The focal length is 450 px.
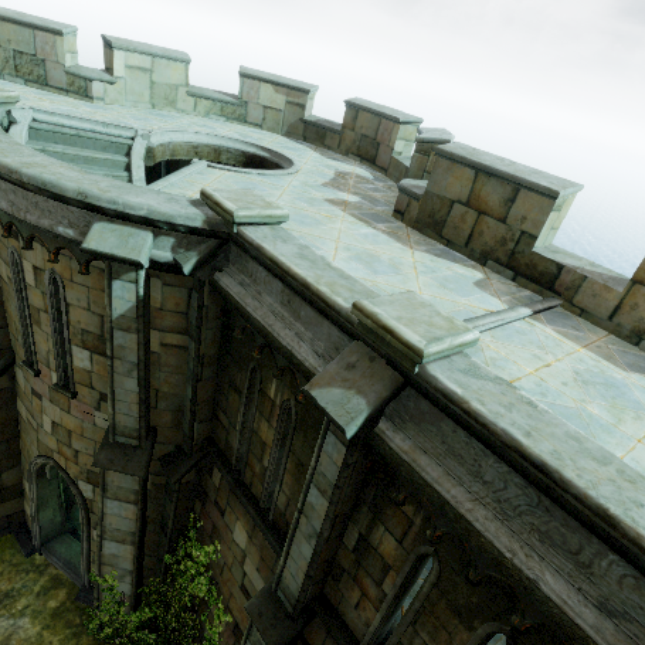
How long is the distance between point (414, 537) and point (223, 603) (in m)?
6.24

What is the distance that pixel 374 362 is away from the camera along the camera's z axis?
4.65m

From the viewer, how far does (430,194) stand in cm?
835

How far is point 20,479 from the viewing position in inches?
453

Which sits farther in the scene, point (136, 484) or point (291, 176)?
point (291, 176)

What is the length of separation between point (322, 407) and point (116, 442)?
5862 millimetres

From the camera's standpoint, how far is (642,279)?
19.7ft

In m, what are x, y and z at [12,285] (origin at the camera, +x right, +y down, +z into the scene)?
(-5.79, -0.66, 8.55)

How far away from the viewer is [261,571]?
786 centimetres

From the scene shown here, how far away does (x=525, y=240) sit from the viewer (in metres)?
7.13

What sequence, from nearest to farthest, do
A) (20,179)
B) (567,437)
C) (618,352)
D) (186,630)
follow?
(567,437) → (618,352) → (20,179) → (186,630)

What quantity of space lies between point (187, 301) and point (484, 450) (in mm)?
5257

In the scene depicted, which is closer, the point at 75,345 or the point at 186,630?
the point at 75,345

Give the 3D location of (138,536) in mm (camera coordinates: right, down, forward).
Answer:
(-3859, 4494, 9193)

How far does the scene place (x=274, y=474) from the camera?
7.27m

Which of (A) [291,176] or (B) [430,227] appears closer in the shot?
(B) [430,227]

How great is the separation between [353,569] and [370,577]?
1.08 ft

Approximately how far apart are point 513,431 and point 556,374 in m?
1.72

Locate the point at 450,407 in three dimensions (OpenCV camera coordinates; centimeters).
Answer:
(116, 78, 407)

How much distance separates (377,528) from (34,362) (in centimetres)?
747

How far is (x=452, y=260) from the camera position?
7.67m

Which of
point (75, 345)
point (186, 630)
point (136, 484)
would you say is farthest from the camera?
point (186, 630)

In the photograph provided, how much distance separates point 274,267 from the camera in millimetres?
5776
